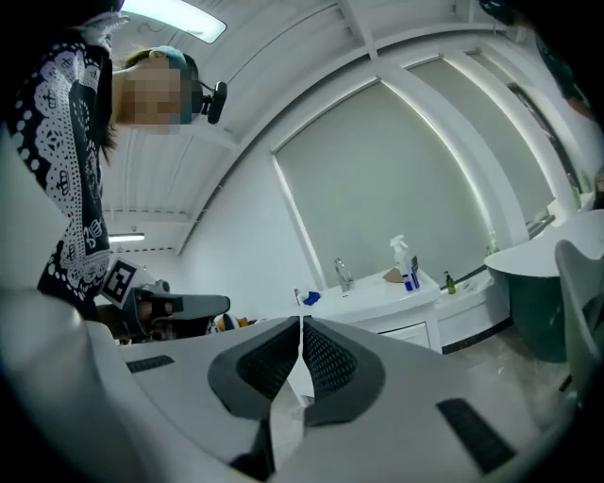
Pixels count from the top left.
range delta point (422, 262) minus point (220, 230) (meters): -1.13
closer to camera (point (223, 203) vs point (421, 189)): point (421, 189)
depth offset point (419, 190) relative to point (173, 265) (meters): -2.28
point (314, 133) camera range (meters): 1.37
